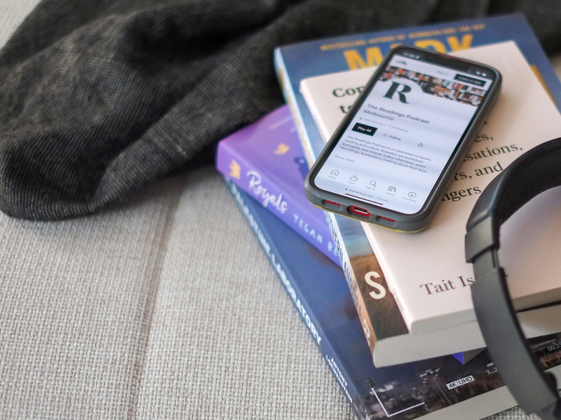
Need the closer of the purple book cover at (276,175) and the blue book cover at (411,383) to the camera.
the blue book cover
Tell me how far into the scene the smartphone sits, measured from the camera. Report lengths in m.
approx. 0.45 m
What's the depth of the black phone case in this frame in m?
approx. 0.43 m
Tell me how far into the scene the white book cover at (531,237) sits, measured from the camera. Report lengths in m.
approx. 0.41 m
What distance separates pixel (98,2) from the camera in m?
approx. 0.59 m
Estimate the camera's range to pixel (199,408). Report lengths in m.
approx. 0.42 m
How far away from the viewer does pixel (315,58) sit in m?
approx. 0.53 m
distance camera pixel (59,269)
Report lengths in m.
approx. 0.46 m
